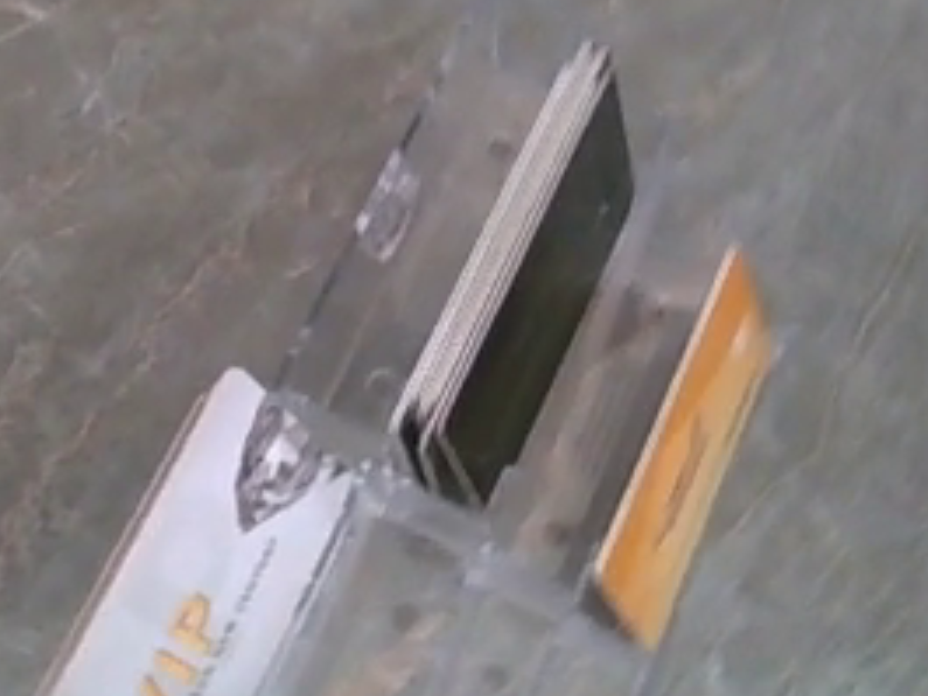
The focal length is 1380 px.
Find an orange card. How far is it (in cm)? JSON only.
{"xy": [681, 445], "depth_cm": 31.4}
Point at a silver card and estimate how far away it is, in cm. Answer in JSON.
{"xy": [155, 690], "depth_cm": 23.3}
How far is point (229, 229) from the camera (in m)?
0.37
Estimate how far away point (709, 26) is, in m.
0.39
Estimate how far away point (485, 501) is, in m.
0.28
